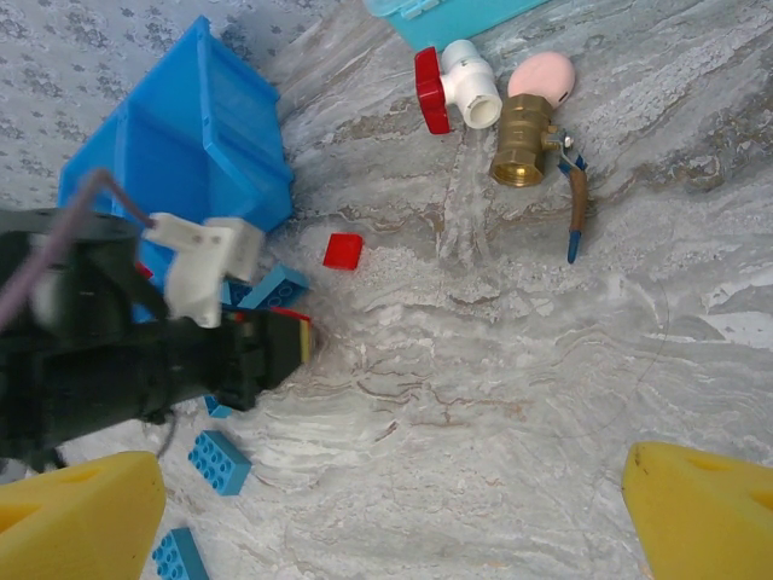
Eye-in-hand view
**Question:** Should a gripper that must stay clear of the brass fitting avoid moving left from the blue brick at <224, 465>, as seen by the camera?
**Answer:** No

**Question:** If the blue brick at <224, 465> and the brass fitting were packed in a box in reverse order from how the photo shows them, which side would the blue brick at <224, 465> be on, right or left?
**Answer:** Right

**Question:** Which of the brass fitting or the blue brick at <224, 465> leaves more empty space between itself and the bottom of the image?
**Answer:** The brass fitting

